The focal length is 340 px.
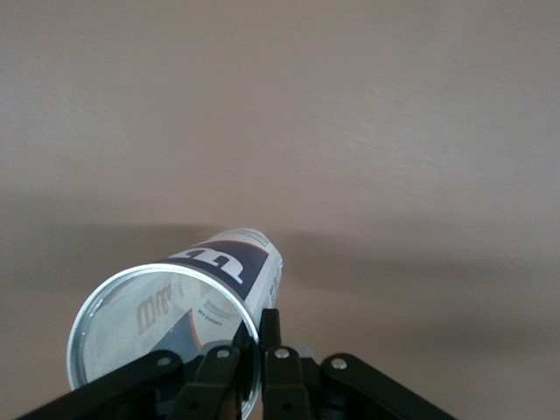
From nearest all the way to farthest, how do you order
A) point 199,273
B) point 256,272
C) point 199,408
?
point 199,408 < point 199,273 < point 256,272

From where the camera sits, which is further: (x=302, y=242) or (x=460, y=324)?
(x=460, y=324)

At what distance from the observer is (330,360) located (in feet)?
0.37

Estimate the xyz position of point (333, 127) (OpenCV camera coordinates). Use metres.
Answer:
(0.065, -0.111, 0.435)

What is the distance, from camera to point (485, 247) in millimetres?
485

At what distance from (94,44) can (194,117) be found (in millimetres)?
136

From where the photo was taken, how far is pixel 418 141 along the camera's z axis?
45.3 centimetres

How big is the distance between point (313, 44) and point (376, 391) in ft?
1.36

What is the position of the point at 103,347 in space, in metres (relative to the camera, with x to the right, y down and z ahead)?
(-0.089, 0.067, 0.168)

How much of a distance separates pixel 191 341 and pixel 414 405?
150 millimetres

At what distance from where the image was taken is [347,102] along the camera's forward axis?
434 millimetres

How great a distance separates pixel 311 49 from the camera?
419mm

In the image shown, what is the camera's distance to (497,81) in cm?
45.7

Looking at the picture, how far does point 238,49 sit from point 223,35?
0.91 inches

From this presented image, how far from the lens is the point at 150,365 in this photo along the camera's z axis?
0.11 m

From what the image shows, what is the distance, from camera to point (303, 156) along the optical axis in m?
0.43

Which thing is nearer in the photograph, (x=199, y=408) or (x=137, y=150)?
(x=199, y=408)
